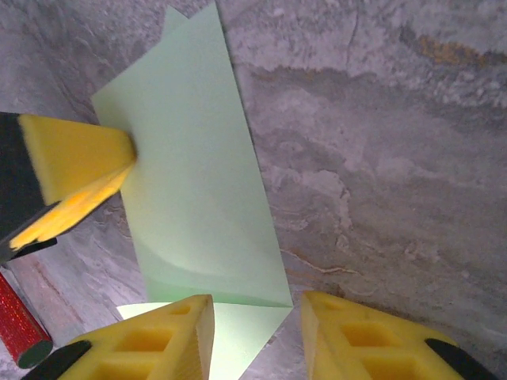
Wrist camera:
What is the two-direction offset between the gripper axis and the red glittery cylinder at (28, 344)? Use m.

0.271 m to the left, 0.252 m down

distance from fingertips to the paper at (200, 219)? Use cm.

~4.7 cm

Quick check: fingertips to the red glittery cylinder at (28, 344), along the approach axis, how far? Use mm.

~185 mm

